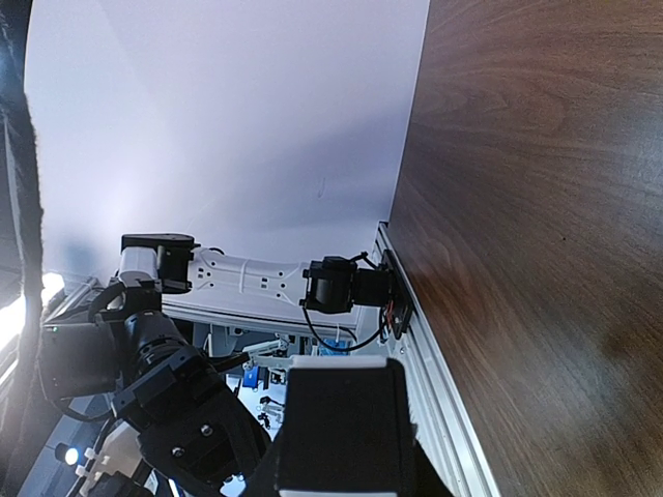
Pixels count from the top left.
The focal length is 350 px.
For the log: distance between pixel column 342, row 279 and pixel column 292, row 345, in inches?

approx. 38.6 inches

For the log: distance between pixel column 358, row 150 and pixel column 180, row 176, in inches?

approx. 15.1 inches

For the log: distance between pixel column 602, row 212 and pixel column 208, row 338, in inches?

approx. 36.2 inches

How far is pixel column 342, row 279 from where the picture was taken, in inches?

approx. 21.2 inches

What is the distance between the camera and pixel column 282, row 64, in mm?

approx. 619 millimeters

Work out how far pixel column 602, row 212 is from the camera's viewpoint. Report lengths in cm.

approx. 16.8 centimeters

